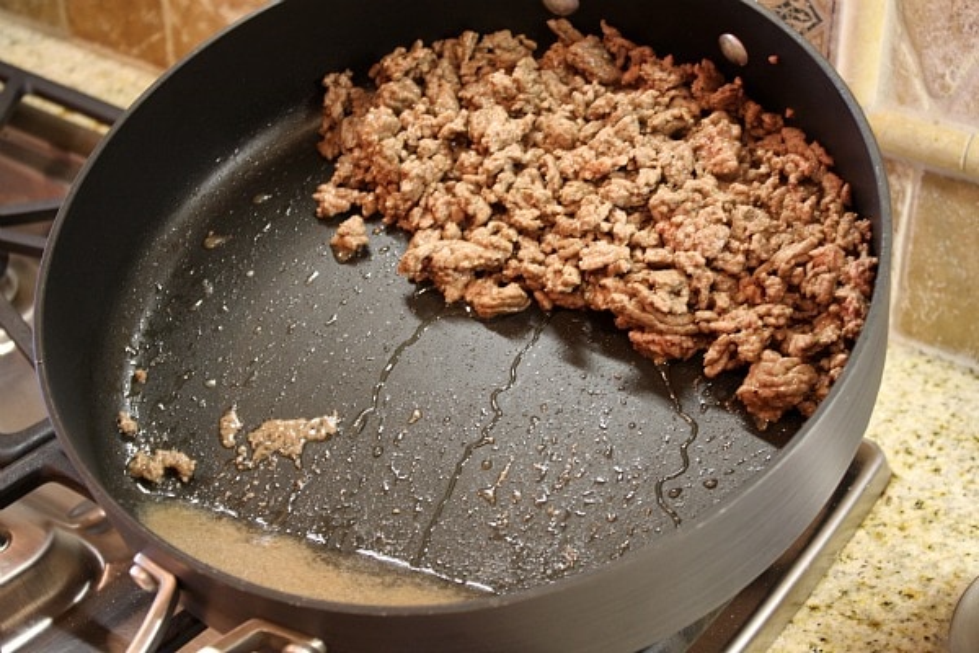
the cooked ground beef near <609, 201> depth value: 72.4 cm
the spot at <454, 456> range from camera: 68.6 cm
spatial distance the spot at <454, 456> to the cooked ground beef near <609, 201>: 11.4 cm
